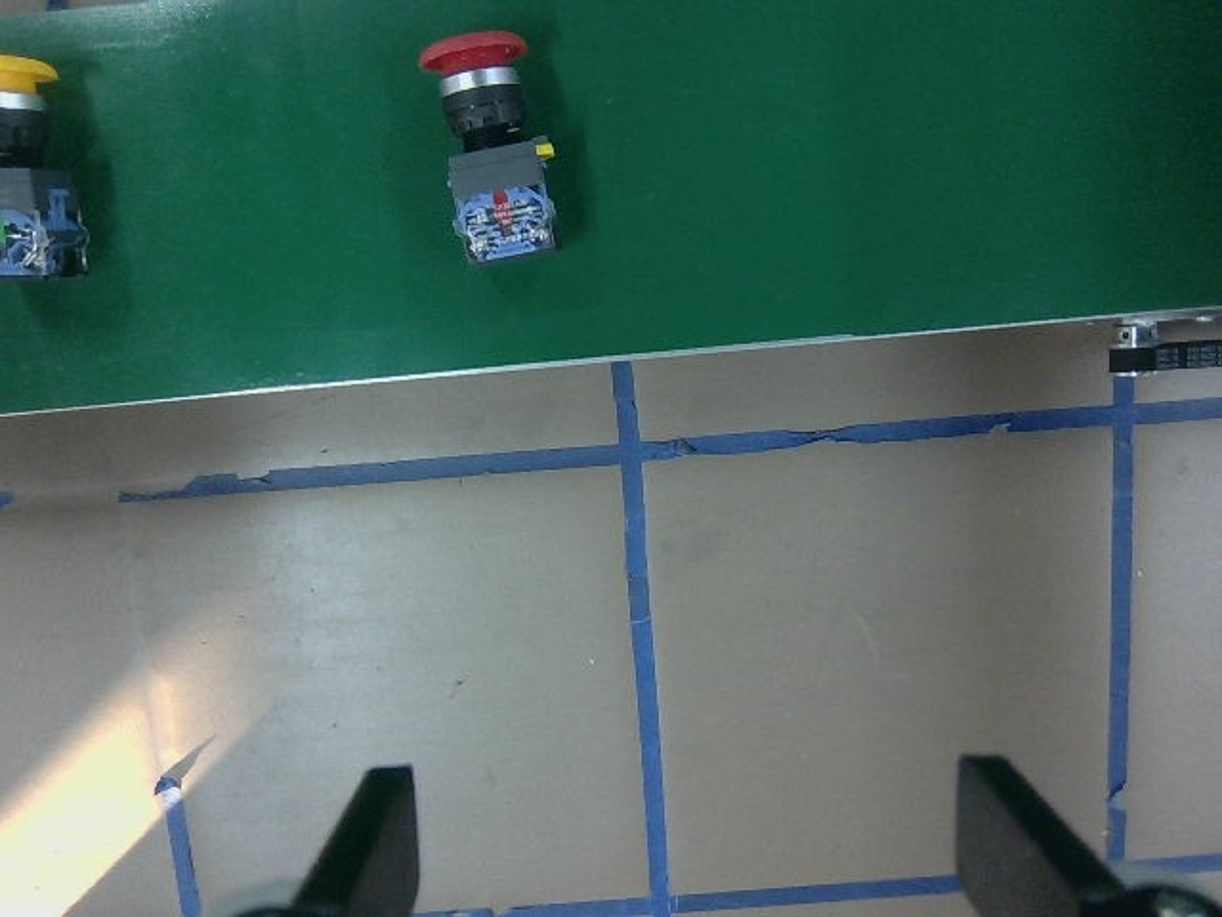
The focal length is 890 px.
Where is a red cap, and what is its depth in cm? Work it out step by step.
Location: (451, 56)
Edges: (419, 61), (526, 42)
Apparent size = √((526 − 419)² + (61 − 42)²) = 109 px
Actual size ≈ 3.8 cm
Depth = focal length × actual size / apparent size = 890 × 3.8 / 109 = 31.0 cm
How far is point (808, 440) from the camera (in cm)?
42.6
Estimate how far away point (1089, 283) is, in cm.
34.4
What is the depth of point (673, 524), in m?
0.43
